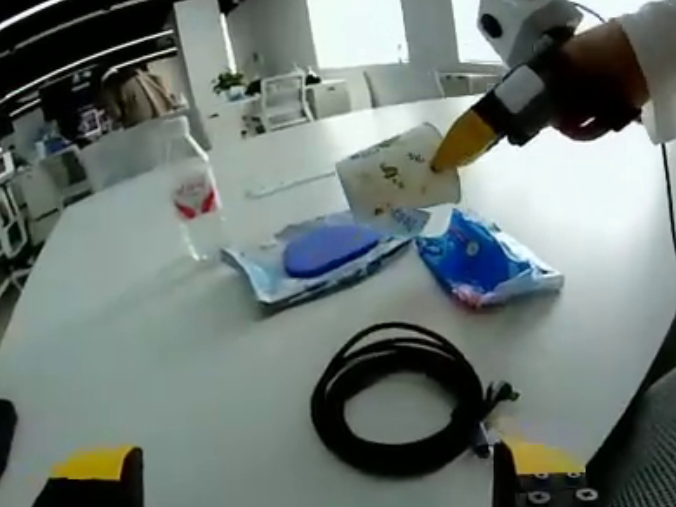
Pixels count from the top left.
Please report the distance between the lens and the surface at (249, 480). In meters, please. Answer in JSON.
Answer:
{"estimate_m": 0.183}
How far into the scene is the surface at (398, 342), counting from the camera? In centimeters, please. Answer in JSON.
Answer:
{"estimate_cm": 26.0}
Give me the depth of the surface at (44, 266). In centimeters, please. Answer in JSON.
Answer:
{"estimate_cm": 52.6}
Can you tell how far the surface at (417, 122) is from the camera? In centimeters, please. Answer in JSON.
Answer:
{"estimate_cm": 101.4}
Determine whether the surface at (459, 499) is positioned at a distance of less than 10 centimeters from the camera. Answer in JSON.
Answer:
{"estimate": false}
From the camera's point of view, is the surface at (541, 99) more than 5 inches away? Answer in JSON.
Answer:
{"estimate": true}
